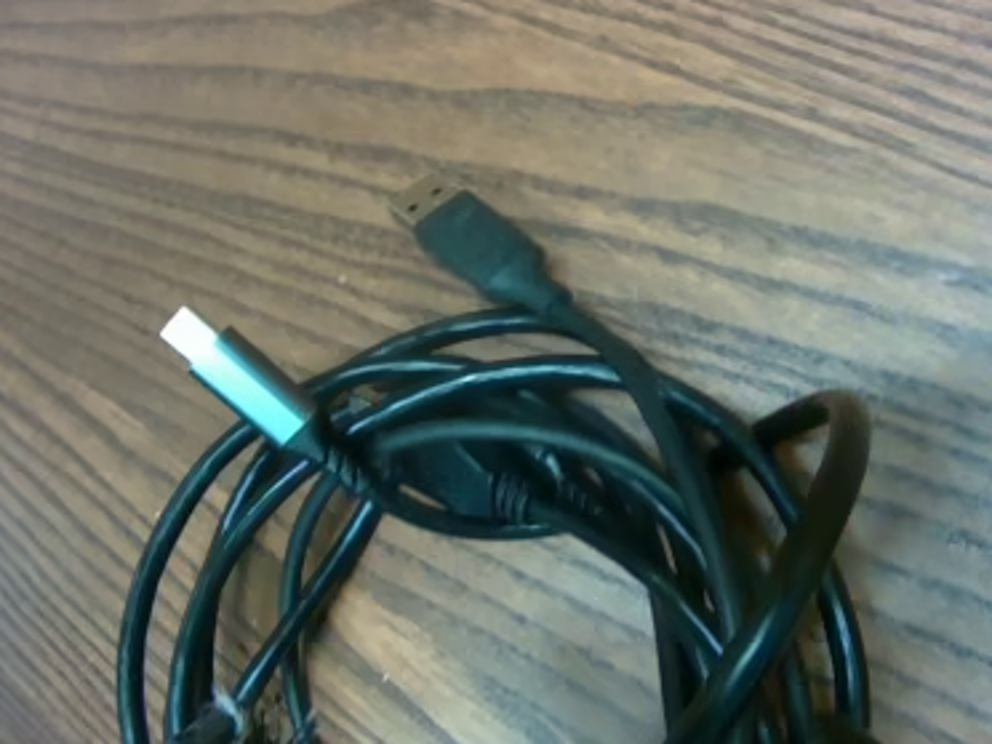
What gripper opening do I need for the black plug near column 478, row 244?
1.6 centimeters

